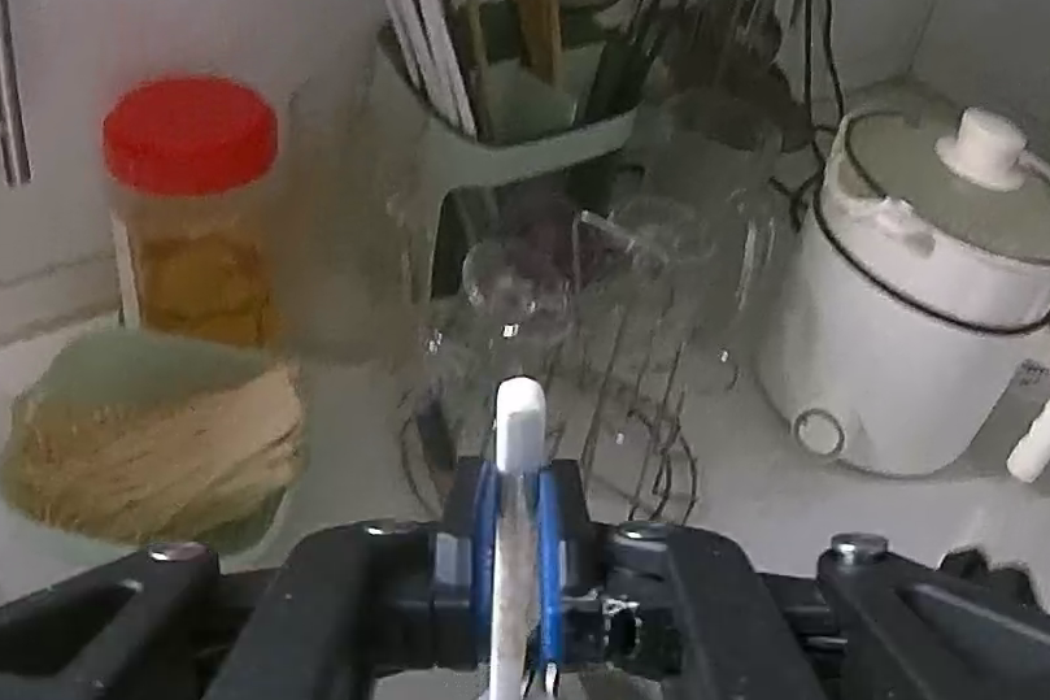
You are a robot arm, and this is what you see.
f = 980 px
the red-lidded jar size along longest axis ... 0.140 meters.
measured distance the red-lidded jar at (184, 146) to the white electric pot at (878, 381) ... 0.409 meters.
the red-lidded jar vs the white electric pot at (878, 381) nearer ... The red-lidded jar.
